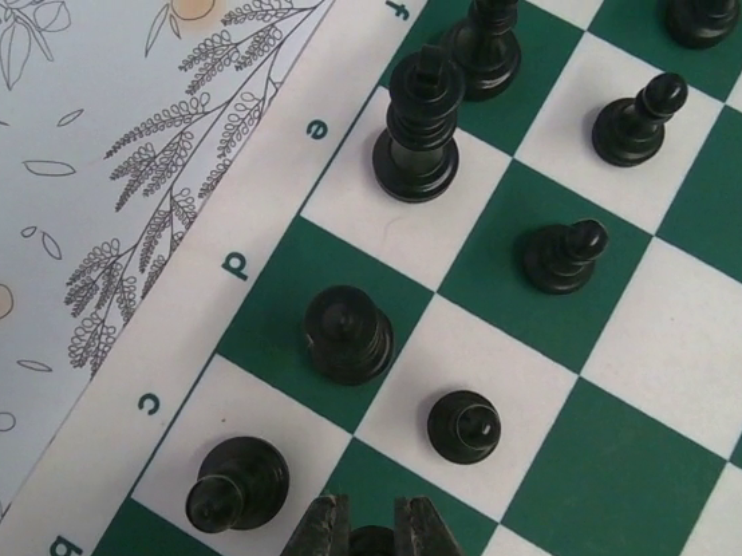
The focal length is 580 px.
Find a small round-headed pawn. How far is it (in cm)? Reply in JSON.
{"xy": [564, 248], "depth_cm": 11.5}
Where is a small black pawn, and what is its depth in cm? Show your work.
Pixel: (627, 137)
Endpoints: (596, 149), (686, 98)
Span in pixels = √((686 - 596)² + (149 - 98)²) = 103 px
True span ≈ 2.1 cm
Depth = focal length · true span / span in pixels = 580 · 2.1 / 103 = 11.8 cm
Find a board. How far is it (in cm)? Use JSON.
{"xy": [690, 503], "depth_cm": 12.6}
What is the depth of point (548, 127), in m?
0.14
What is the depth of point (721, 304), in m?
0.13
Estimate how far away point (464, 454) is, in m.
0.12
